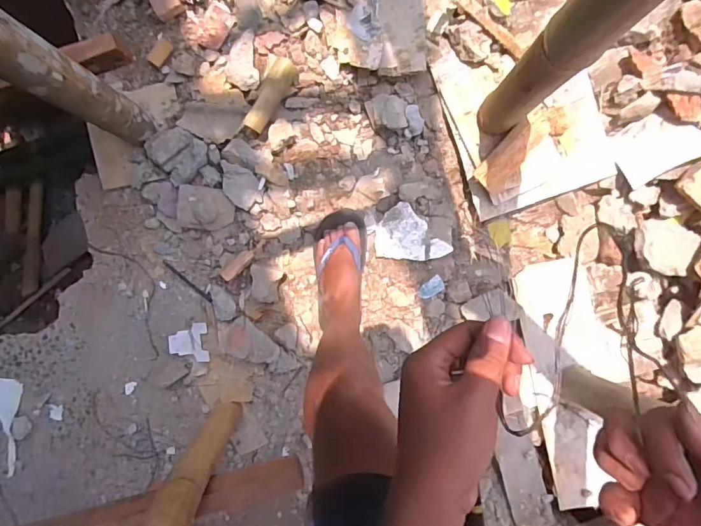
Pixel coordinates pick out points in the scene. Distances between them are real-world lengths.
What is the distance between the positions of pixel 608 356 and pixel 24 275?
206.6 centimetres

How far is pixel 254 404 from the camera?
1.05 m

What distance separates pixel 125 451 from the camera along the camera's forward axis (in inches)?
41.03

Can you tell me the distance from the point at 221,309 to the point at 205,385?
18.1 centimetres

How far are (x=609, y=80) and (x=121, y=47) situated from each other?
856 mm

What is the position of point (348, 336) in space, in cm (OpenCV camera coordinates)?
(-0.3, 12.1, 76.9)

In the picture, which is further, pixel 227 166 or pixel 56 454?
pixel 56 454

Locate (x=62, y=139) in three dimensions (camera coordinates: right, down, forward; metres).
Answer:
(-1.216, -0.521, 1.974)

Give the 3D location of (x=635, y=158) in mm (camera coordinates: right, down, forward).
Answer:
(533, -196, 873)

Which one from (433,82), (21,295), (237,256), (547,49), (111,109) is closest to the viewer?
(547,49)

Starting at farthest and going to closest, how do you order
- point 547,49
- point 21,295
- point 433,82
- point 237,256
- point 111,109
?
point 21,295
point 237,256
point 433,82
point 111,109
point 547,49

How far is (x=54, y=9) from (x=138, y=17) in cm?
16.8

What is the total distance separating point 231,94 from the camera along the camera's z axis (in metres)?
0.94

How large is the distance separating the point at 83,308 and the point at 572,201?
1.05 meters

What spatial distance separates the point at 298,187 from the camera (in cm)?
97.7

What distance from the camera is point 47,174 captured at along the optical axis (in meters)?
1.94

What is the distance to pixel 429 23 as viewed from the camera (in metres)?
0.88

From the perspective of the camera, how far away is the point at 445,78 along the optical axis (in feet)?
2.97

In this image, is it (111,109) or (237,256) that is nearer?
(111,109)

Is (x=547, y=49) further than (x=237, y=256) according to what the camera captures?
No

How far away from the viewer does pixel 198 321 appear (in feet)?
3.40

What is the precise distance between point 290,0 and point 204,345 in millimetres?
744

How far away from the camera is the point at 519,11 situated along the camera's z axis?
860mm
